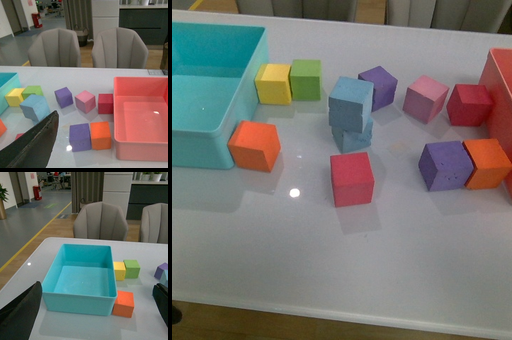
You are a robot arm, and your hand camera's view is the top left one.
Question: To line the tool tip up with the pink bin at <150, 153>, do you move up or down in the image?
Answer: Down.

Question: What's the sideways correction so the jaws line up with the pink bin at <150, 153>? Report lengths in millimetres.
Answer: Right: 117mm.

